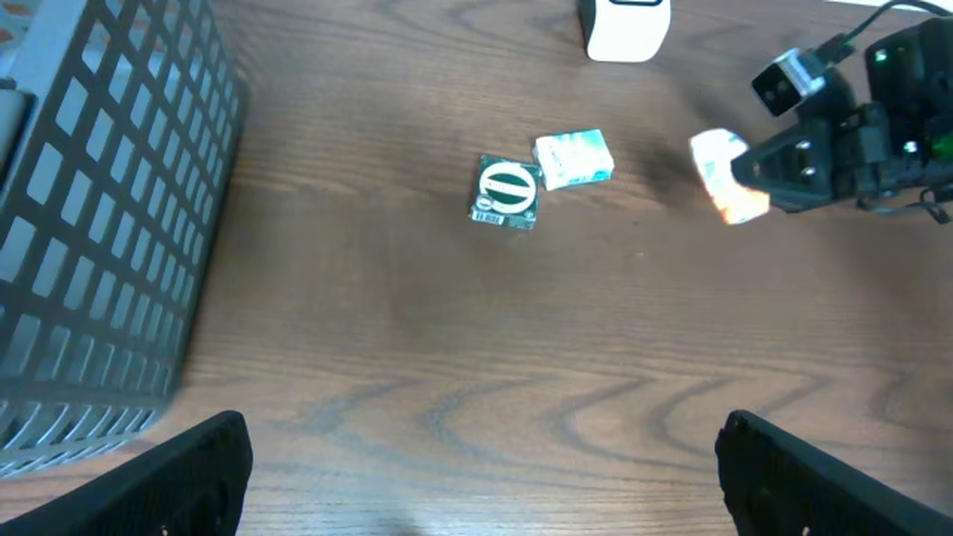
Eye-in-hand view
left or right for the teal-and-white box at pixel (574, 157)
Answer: right
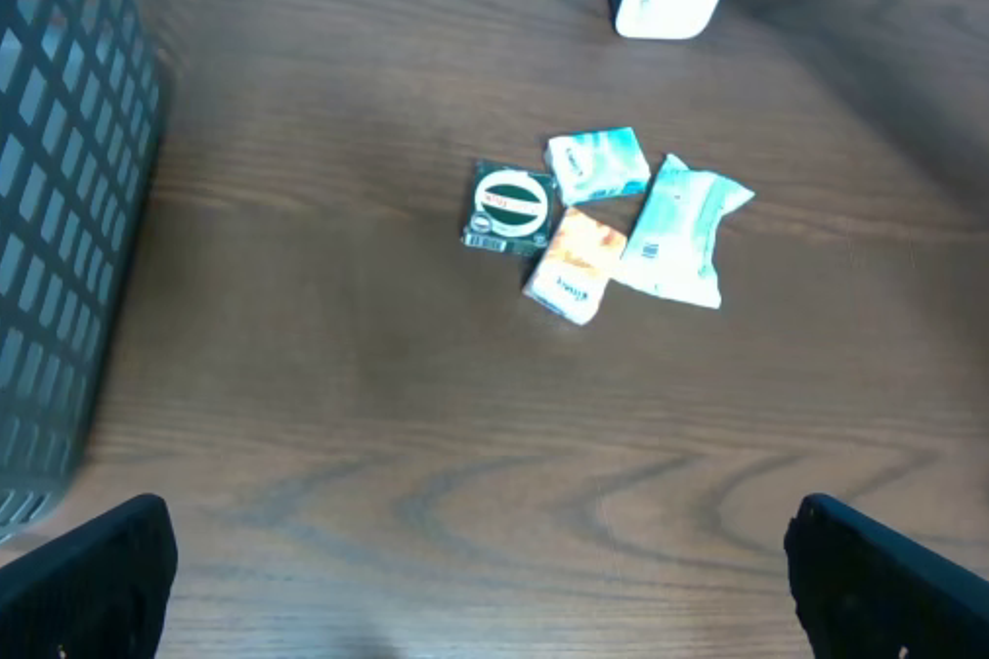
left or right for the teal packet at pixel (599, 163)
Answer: right
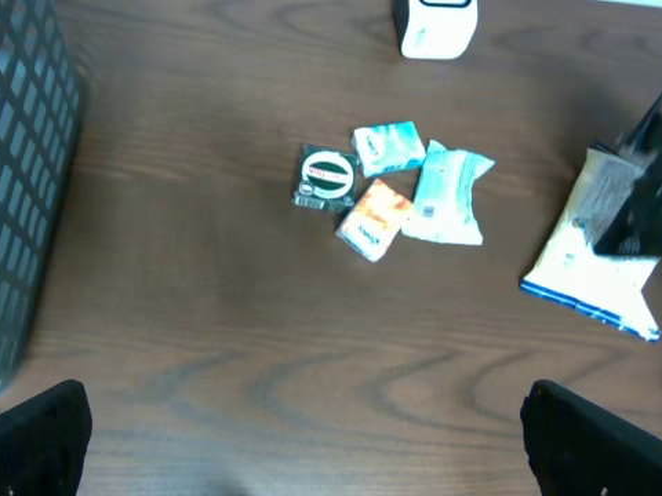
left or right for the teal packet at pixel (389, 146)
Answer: right
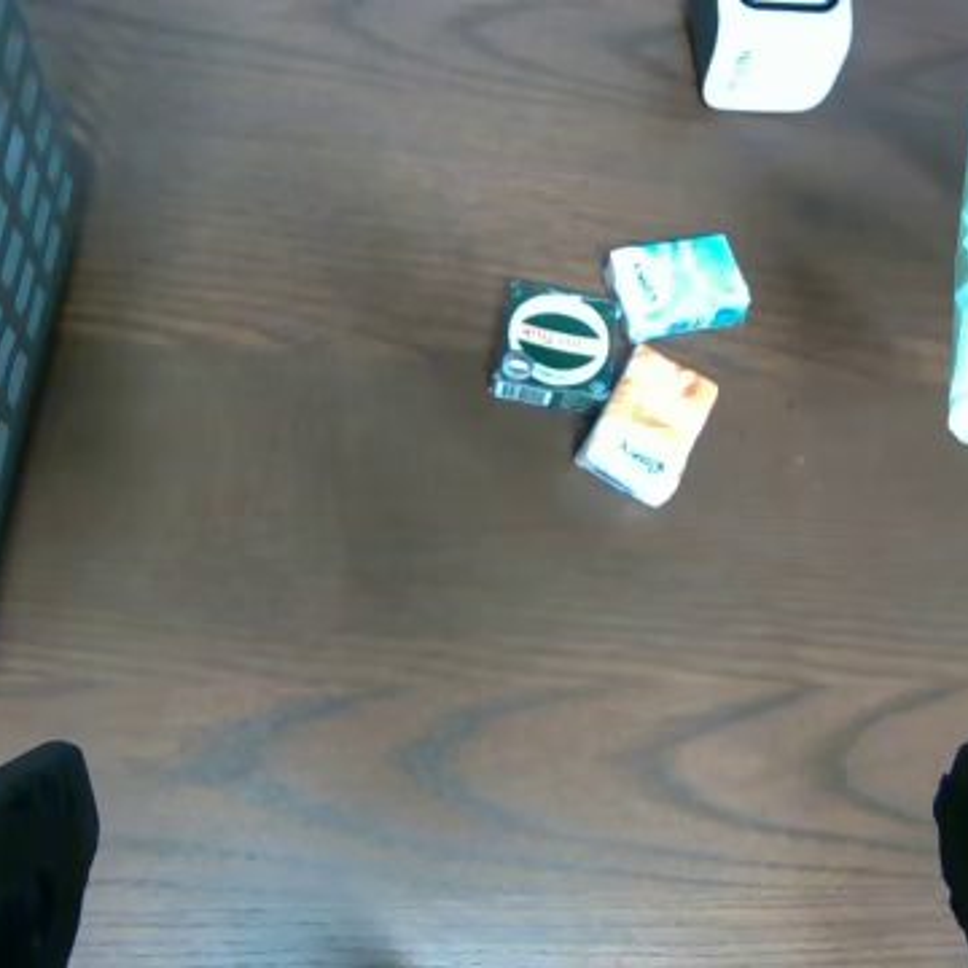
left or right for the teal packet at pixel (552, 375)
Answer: right
